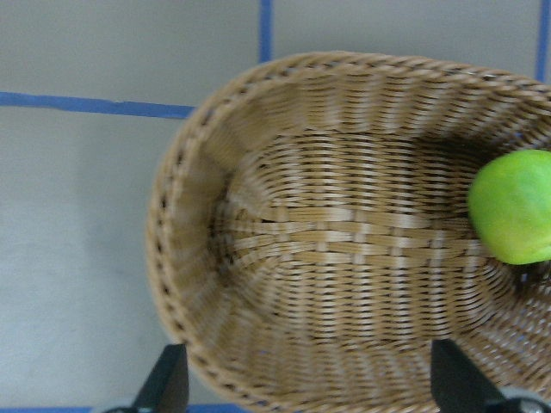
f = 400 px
> The green apple on the left side of the tool?
no
> Question for the scene: gripper goes 7 cm ahead in its facing direction — is the green apple still beyond it?
yes
